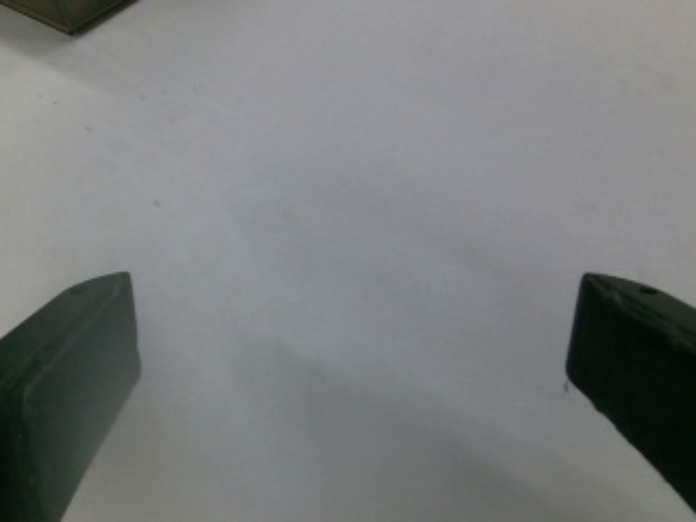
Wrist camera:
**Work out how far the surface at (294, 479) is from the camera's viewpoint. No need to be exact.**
12 cm.

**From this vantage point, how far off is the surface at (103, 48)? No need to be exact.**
22 cm from the camera.

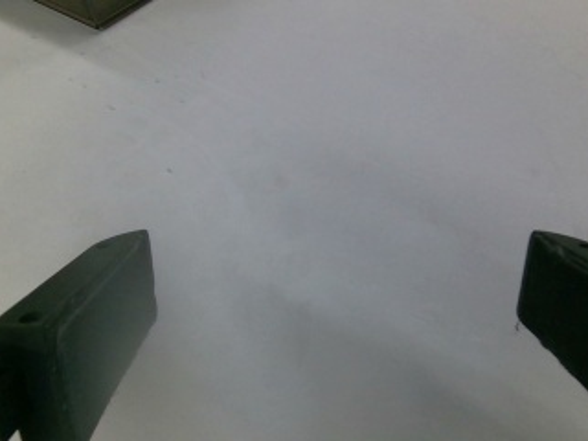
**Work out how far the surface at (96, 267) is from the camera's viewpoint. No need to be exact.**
7 cm.

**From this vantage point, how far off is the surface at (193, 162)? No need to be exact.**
18 cm from the camera.

